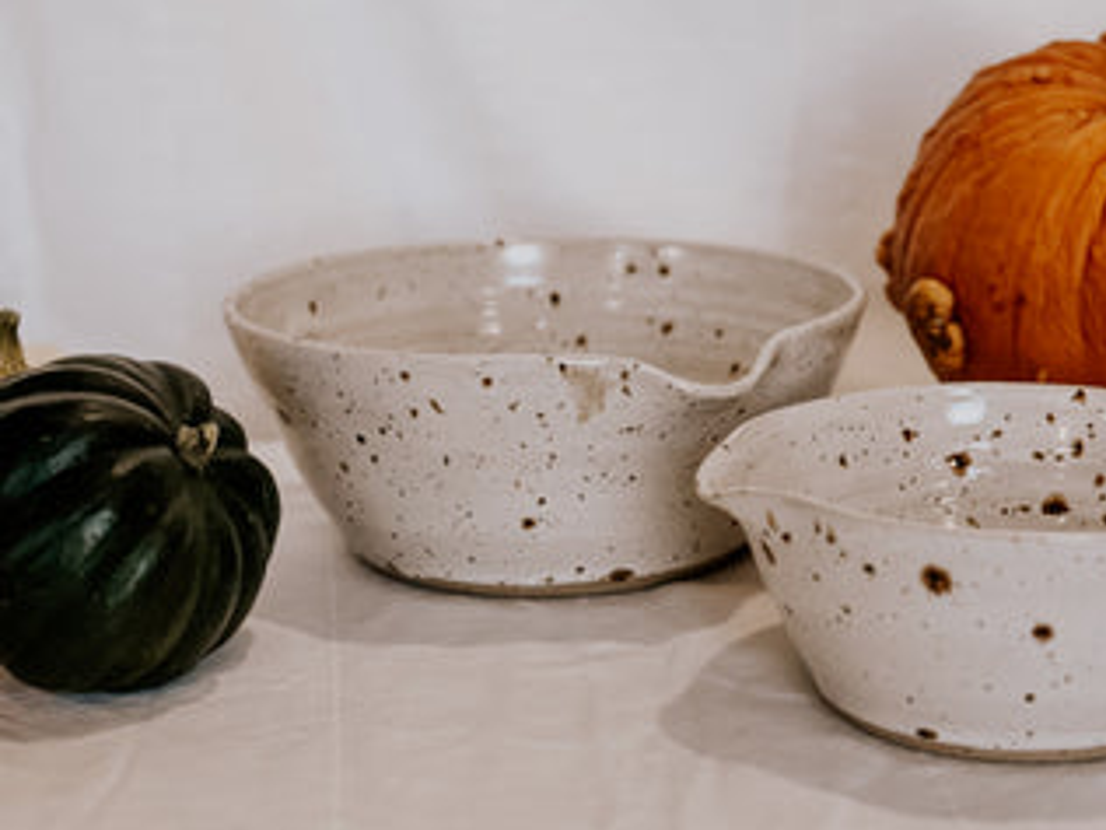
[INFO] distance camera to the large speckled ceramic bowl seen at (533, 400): 103.6 cm
